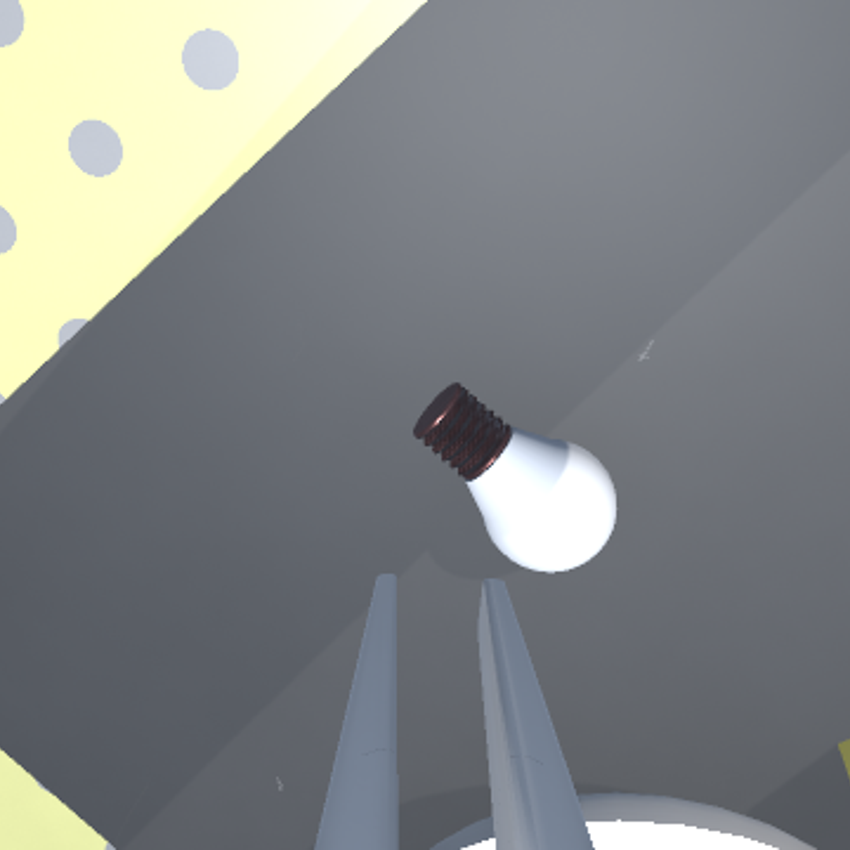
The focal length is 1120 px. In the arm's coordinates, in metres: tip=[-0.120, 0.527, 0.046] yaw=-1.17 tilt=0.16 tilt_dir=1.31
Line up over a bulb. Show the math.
Bulb: at (522, 482)
Going straight down, the gripper lands at: (482, 313)
Gap right in the image: about 0.013 m
Gap up in the image: about -0.031 m
Image right, in the arm's axes = (cos(yaw), sin(yaw)) = (cos(-1.17), sin(-1.17)) = (0.390, -0.921)
Image up, in the arm's axes = (-sin(yaw), cos(yaw)) = (0.921, 0.390)
Move = gap right * image right + gap up * image up = 0.013 * (0.390, -0.921) + (-0.031) * (0.921, 0.390) = (-0.023, -0.024) m
Target = tip + move = (-0.120, 0.527) + (-0.023, -0.024) = (-0.143, 0.503) m
Length of the move = sqrt((-0.023)^2 + (-0.024)^2) = 0.033 m
Lined up already (within 0.02 m)? 0.033 >= 0.02, so no
